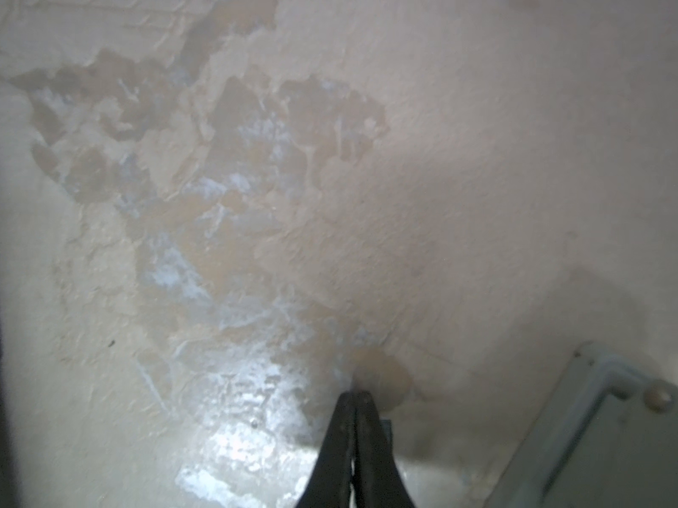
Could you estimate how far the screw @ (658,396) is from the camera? 2.7in
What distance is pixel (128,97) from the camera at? 4.1in
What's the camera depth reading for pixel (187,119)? 4.0in
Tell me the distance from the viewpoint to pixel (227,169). 4.0in
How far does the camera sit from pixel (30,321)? 4.4in
